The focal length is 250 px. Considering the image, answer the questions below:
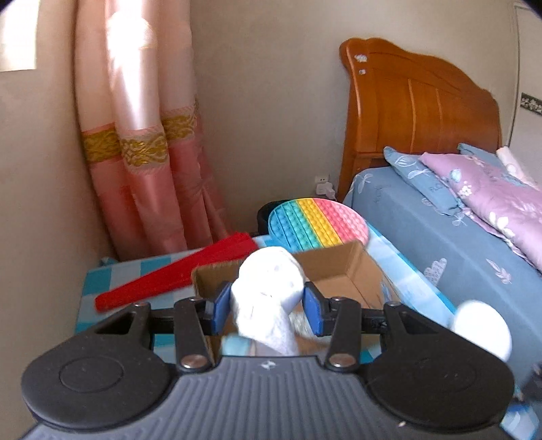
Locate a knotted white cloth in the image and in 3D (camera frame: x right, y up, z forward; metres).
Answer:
[268, 298], at (0.000, -0.036, 0.126)

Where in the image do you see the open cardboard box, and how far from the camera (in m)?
(342,274), 0.374 m

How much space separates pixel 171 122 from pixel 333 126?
0.886m

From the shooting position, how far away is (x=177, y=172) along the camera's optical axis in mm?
513

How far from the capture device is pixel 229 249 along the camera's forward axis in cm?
40.2

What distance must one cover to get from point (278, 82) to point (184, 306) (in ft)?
3.487

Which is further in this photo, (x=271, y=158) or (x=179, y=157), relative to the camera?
(x=271, y=158)

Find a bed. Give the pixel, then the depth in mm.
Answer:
[457, 237], 656 mm

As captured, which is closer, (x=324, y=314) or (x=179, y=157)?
(x=324, y=314)

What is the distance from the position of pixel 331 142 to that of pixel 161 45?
38.33 inches

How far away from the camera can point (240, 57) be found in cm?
82.8

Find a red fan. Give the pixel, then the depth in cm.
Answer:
[176,274], 36.2 cm

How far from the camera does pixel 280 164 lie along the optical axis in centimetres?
116.0

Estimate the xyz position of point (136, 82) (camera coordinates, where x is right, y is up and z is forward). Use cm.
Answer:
(-20.2, 22.2, 30.0)

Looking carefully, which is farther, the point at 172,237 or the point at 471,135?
the point at 471,135

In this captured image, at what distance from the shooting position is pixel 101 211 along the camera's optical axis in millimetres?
487

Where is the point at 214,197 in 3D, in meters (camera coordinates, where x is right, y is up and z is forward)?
(-0.221, 0.126, 1.030)

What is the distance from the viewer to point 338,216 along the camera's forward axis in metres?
0.514

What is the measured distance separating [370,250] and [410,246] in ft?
1.584

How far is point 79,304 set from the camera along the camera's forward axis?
30.9 cm

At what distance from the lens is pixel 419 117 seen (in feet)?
3.407
